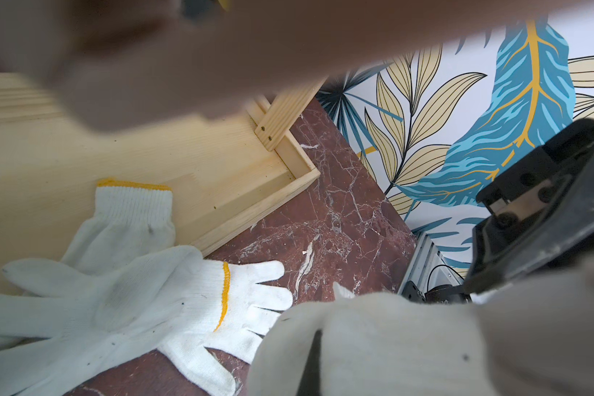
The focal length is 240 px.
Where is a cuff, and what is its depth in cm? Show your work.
Position in the image: (131, 202)
Endpoints: (131, 222), (135, 182)
Apparent size = √((135 - 131)² + (222 - 182)²) = 40 px
Real size ≈ 4.8 cm
Depth = focal length · real size / apparent size = 240 · 4.8 / 40 = 28.8 cm
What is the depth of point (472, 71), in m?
0.547
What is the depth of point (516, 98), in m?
0.525
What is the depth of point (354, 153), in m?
0.703
